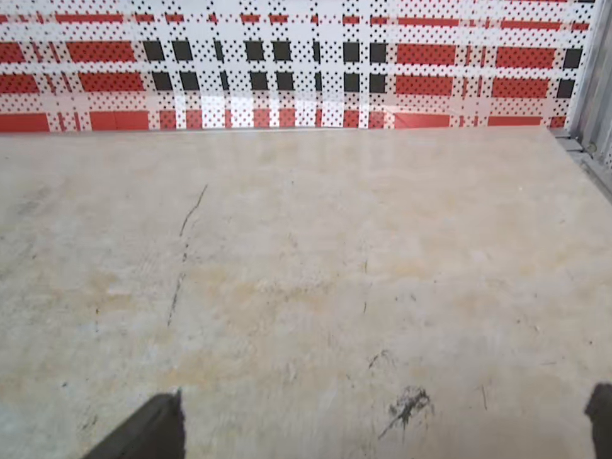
[request] Looking at this photo, is the surface at (551, 80) or the surface at (372, 388) farther from where the picture was taken?
[reply] the surface at (551, 80)
[request] does the surface at (592, 327) sit further than 40 cm away from the lens
True or false?
[reply] false
[request] What distance separates the surface at (220, 119) from the surface at (78, 340)?
[reply] approximately 31.0 cm
[request] Next, the distance between the surface at (425, 351) and the surface at (453, 280).
[reply] approximately 6.2 cm
[request] depth from camera for the surface at (78, 340)
[reply] approximately 29.0 cm
[request] Please compute the straight-line distance between the surface at (551, 80) and the surface at (592, 327).
[reply] approximately 32.0 cm
